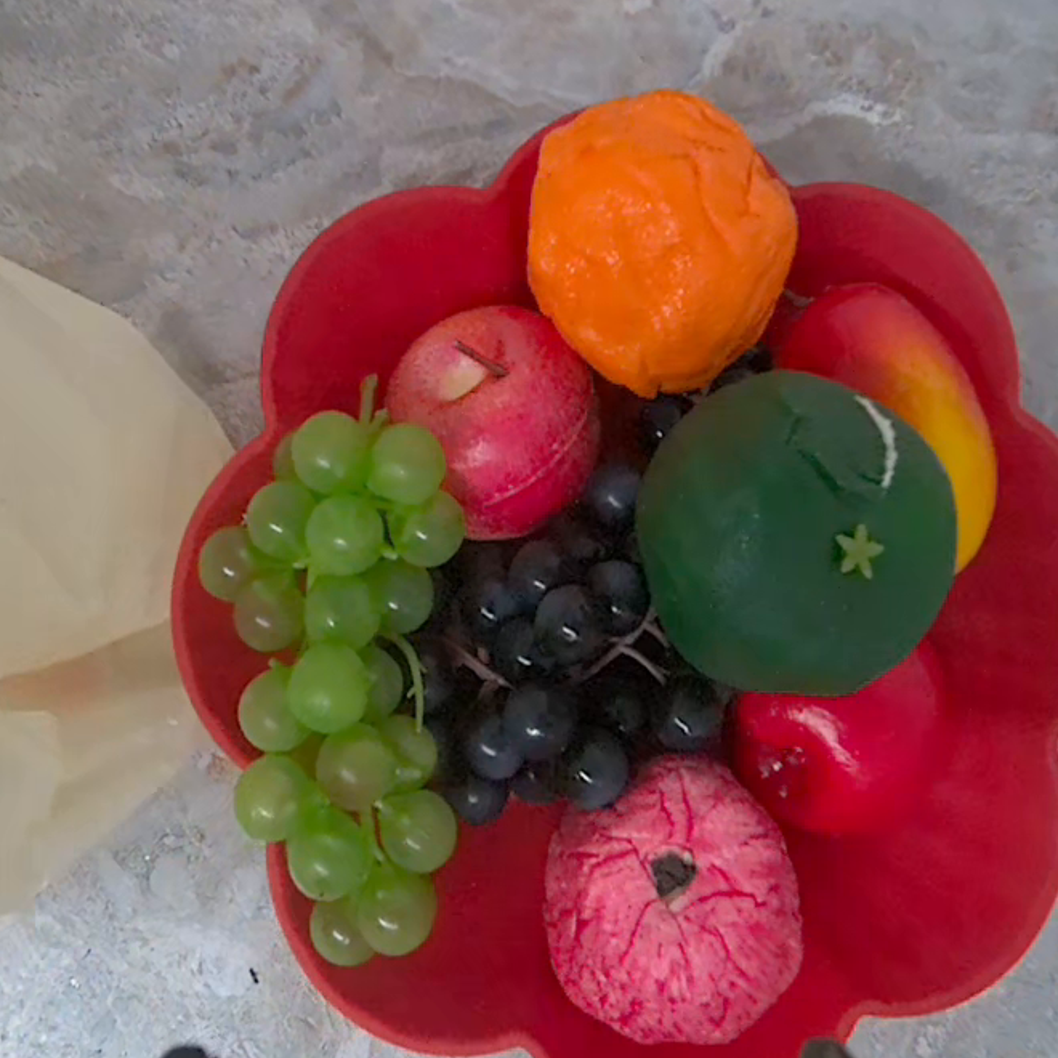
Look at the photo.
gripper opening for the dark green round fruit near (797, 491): 7.2 centimeters
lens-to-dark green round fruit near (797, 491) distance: 24.1 centimeters
